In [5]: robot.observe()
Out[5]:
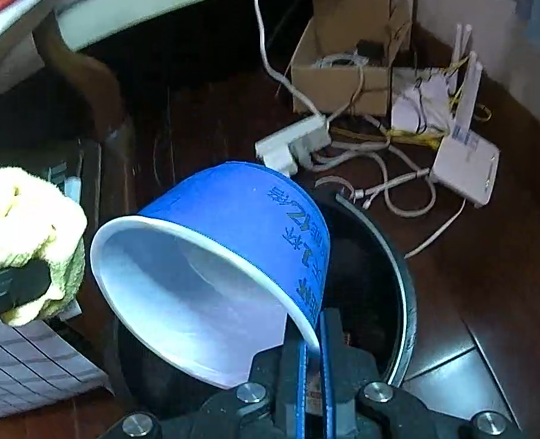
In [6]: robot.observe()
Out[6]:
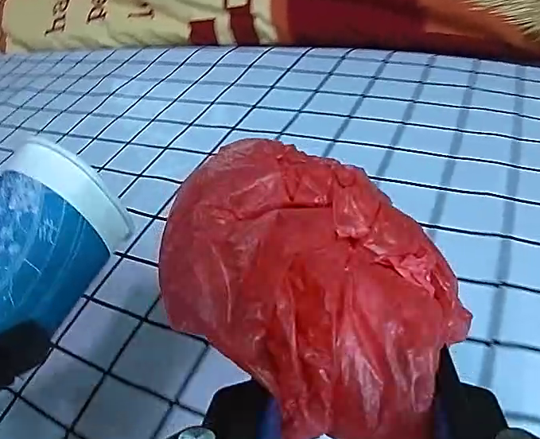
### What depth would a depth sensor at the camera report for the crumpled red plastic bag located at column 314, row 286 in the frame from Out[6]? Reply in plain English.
Looking through the camera, the crumpled red plastic bag located at column 314, row 286 in the frame from Out[6] is about 9.7 centimetres away.

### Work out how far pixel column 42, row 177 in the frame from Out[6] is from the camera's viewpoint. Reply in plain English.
From the lens, pixel column 42, row 177 in the frame from Out[6] is about 18.3 centimetres away.

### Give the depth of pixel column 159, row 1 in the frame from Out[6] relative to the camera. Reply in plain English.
Pixel column 159, row 1 in the frame from Out[6] appears at a camera distance of 60.8 centimetres.

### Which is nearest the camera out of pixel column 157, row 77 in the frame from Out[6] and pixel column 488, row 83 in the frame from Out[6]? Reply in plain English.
When pixel column 157, row 77 in the frame from Out[6] and pixel column 488, row 83 in the frame from Out[6] are compared by distance to the camera, the closer is pixel column 488, row 83 in the frame from Out[6].

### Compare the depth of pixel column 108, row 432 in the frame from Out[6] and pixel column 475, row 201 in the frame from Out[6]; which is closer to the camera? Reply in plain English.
From the camera's viewpoint, the closer of pixel column 108, row 432 in the frame from Out[6] and pixel column 475, row 201 in the frame from Out[6] is pixel column 108, row 432 in the frame from Out[6].

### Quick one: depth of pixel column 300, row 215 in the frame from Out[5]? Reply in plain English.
Looking through the camera, pixel column 300, row 215 in the frame from Out[5] is about 12.2 centimetres away.

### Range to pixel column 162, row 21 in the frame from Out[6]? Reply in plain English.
The scene depth at pixel column 162, row 21 in the frame from Out[6] is 62.0 centimetres.

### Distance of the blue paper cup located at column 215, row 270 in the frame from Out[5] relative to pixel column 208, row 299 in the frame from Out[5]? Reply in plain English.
The vector from pixel column 208, row 299 in the frame from Out[5] to the blue paper cup located at column 215, row 270 in the frame from Out[5] has a length of 1.4 centimetres.

